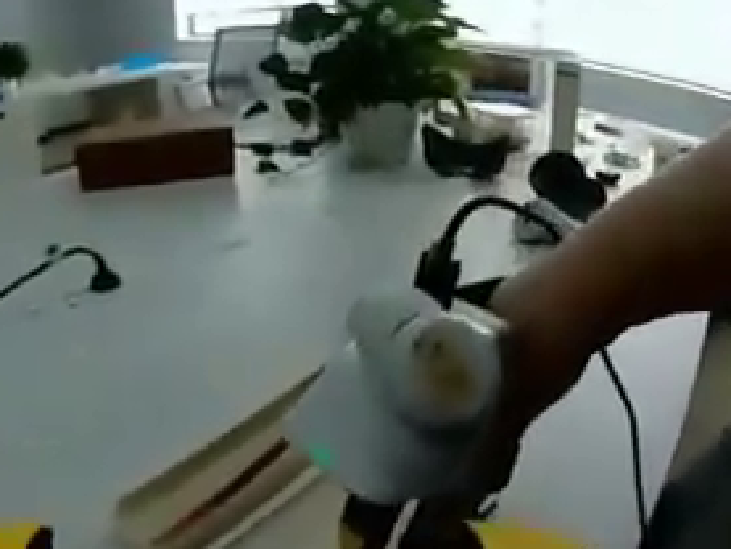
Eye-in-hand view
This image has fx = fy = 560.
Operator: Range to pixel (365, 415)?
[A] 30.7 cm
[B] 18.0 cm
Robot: [B] 18.0 cm
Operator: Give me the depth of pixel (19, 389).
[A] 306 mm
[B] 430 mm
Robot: [B] 430 mm
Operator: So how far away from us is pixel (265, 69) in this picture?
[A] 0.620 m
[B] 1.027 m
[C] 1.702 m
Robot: [B] 1.027 m
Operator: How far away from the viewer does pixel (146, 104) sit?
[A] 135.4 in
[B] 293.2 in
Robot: [A] 135.4 in
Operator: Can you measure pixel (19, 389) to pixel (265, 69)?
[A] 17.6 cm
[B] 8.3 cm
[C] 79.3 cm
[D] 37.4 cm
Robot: [C] 79.3 cm
